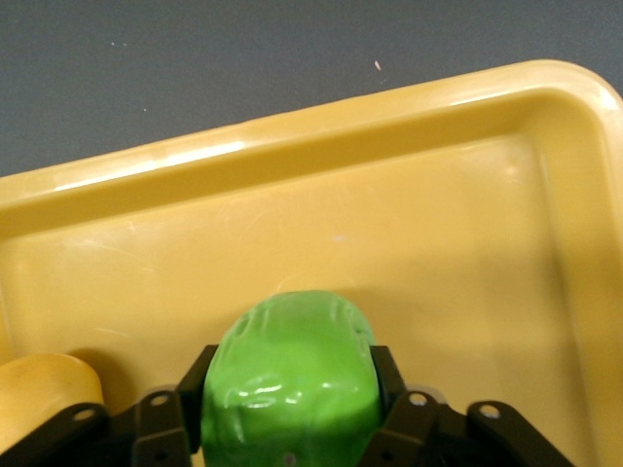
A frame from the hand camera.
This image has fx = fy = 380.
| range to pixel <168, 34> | 189 mm |
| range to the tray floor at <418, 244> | 182 mm |
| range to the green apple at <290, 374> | 108 mm |
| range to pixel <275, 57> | 186 mm |
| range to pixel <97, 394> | 171 mm |
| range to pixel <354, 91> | 185 mm |
